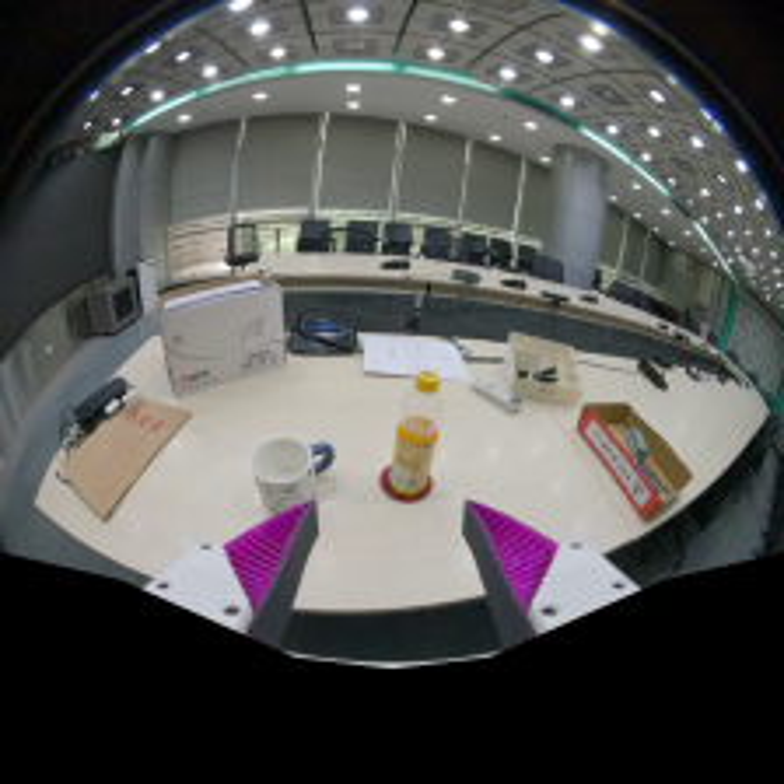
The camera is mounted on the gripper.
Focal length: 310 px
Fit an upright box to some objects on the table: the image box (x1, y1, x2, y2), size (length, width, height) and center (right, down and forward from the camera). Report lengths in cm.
- white mug: [252, 438, 336, 514], [13.6, 10.5, 8.3], [-14.7, 12.7, 44.9] cm

